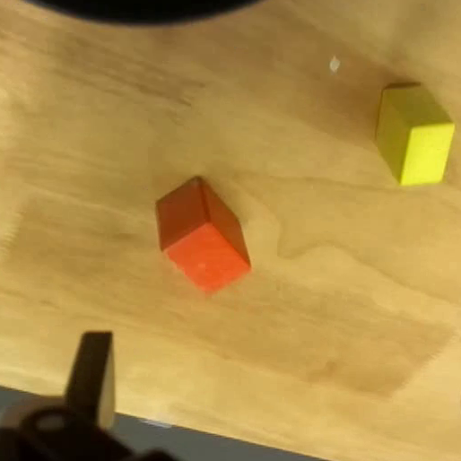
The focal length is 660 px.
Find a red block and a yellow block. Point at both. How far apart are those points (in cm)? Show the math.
Red block: pixel (204, 240), depth ≈ 29.1 cm
Yellow block: pixel (414, 135), depth ≈ 26.6 cm
Gap in the image plane ≈ 9.3 cm
Depth gap = 29.1 − 26.6 = 2.5 cm
Total distance = √(gap in the image plane² + depth gap²) = √(9.3² + 2.5²) = 9.6 cm
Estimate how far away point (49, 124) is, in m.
0.288
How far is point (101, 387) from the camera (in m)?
0.128
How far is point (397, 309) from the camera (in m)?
0.387
